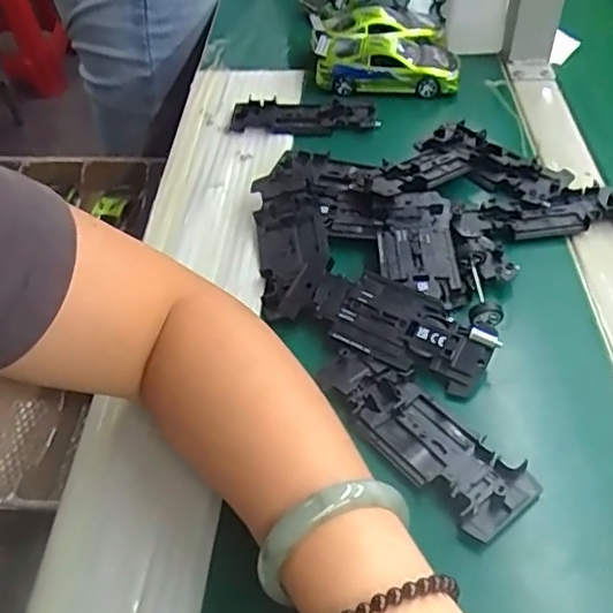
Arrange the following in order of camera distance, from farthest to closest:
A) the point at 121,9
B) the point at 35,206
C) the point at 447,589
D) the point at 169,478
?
the point at 121,9, the point at 169,478, the point at 35,206, the point at 447,589

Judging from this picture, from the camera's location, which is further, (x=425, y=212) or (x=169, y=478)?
(x=425, y=212)

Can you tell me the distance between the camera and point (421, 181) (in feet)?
1.465

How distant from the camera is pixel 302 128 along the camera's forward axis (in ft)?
1.800

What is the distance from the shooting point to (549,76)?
1.919 ft

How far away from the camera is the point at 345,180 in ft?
1.609

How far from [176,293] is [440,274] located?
0.168 m

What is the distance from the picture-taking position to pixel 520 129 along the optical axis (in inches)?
20.89

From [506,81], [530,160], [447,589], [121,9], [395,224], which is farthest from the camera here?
[121,9]

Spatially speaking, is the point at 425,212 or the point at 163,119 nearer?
the point at 425,212

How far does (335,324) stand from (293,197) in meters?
0.116

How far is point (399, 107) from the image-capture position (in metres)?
0.570

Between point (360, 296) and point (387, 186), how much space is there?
10.6 centimetres

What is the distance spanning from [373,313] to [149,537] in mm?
171

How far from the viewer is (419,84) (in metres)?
0.569

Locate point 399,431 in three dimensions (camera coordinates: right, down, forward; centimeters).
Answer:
(5.0, 6.7, 34.2)

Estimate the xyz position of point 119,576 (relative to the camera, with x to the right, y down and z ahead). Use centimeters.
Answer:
(-8.8, 12.7, 30.0)

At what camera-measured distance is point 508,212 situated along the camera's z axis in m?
0.450

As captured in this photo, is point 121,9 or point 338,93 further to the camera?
point 121,9

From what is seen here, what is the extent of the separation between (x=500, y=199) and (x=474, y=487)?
0.229m

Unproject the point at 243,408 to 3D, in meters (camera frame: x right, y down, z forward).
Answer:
(-0.028, 0.046, 0.288)

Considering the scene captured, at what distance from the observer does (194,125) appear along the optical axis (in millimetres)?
572

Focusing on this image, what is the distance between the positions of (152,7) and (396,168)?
45.0cm
